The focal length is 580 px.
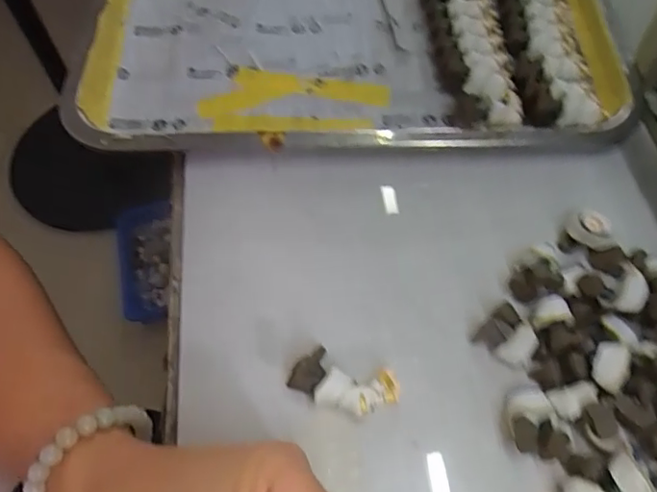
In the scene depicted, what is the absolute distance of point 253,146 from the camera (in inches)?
13.08

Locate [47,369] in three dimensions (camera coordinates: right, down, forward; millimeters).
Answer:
(-121, 53, 262)

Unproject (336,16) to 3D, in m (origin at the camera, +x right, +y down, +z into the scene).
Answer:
(0.006, -0.165, 0.409)

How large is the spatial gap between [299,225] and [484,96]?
5.47 inches

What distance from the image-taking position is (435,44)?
0.366 meters

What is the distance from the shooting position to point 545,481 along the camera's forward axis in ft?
0.822

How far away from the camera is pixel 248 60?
378mm

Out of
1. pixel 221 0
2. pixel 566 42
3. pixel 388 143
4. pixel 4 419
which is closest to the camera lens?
pixel 4 419

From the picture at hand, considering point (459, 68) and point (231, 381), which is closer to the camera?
point (231, 381)

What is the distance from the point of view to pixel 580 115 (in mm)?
326

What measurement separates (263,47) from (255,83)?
3.7 cm

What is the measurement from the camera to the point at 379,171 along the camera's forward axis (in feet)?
1.113

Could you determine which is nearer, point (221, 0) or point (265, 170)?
point (265, 170)

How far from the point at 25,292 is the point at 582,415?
27.1 cm

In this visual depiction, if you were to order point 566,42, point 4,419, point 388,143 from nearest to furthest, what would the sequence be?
point 4,419 < point 388,143 < point 566,42

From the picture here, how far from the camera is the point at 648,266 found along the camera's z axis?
11.30 inches

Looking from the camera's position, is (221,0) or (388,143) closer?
(388,143)

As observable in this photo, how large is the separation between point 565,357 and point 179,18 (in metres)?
0.323

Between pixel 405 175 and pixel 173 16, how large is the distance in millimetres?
198

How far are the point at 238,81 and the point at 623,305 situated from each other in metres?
0.264

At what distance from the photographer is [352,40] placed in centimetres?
39.3

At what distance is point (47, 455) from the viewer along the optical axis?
0.750 feet

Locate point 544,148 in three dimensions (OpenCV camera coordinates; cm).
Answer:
(12.7, -5.7, 32.7)
